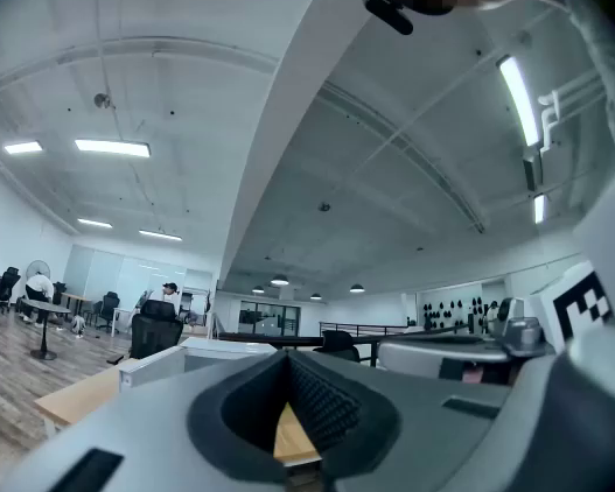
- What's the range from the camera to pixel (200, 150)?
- Estimated at 2.23 metres.
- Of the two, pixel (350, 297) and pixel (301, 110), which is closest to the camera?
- Pixel (301, 110) is in front.
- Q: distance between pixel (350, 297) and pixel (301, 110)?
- They're about 5.49 metres apart.
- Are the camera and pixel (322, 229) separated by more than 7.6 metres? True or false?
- False.
